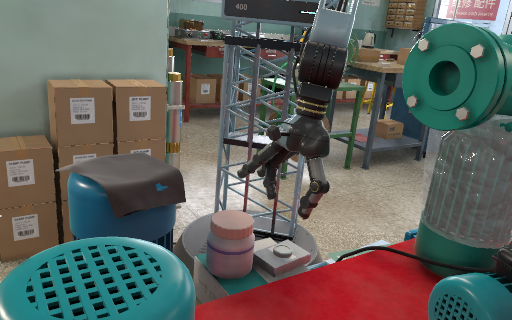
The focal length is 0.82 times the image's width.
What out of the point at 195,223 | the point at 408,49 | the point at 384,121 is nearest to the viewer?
the point at 195,223

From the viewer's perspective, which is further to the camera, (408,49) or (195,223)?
(408,49)

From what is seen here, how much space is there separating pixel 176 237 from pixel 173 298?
200.8 cm

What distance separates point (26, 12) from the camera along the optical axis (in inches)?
71.63

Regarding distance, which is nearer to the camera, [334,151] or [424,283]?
[424,283]

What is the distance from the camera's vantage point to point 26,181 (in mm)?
1831

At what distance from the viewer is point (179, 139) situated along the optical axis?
2.44 meters

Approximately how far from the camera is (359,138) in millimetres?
3805

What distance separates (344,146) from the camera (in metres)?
4.19

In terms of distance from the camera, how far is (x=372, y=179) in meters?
3.35

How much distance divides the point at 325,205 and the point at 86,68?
1655mm

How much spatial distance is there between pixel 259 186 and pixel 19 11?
1.78 meters

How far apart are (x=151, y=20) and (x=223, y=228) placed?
1.60 meters

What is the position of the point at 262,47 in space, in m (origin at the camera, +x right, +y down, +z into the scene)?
(0.023, -0.393, 1.480)

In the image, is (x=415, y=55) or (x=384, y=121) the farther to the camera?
(x=384, y=121)

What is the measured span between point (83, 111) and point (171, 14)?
3.20m

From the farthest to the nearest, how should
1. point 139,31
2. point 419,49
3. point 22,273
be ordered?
point 139,31 > point 419,49 > point 22,273

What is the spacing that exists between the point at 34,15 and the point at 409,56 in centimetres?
171.9

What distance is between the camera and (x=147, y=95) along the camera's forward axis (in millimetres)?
1997

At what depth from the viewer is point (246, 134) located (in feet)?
5.25

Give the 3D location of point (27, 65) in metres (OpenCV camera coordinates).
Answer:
(-1.016, -0.420, 1.884)

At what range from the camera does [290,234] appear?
1671 mm

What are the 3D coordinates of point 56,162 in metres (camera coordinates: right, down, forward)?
(-0.909, 0.011, 1.930)
